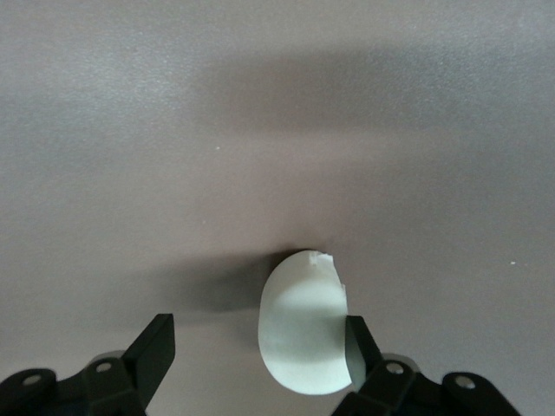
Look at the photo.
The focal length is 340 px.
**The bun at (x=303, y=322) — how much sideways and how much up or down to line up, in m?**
right 0.02 meters and up 0.02 meters

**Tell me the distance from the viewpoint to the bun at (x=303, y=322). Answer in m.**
0.14 meters

